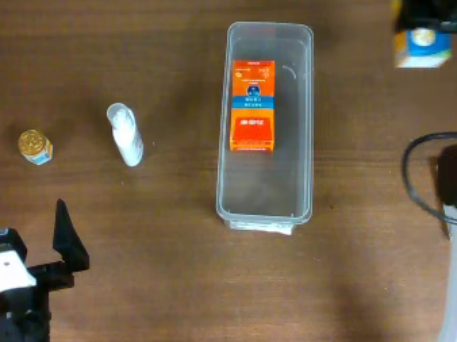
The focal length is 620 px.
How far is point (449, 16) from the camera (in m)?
0.75
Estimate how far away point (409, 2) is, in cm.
77.4
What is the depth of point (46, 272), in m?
0.69
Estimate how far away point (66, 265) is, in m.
0.74
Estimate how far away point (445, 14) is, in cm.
75.2
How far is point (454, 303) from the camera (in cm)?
68.3
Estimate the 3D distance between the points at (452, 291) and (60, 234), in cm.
45.0
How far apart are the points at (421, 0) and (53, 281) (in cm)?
55.4
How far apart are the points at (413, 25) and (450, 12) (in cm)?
4.8
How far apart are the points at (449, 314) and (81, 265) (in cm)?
43.3
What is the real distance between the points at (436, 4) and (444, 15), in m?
0.02
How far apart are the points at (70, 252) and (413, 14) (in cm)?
49.7
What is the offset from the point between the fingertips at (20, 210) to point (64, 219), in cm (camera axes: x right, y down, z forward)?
5.6, 1.1, -0.9
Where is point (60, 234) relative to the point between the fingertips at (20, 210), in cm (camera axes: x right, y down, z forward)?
6.3, 2.2, -5.4
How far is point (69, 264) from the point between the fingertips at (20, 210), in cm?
9.6
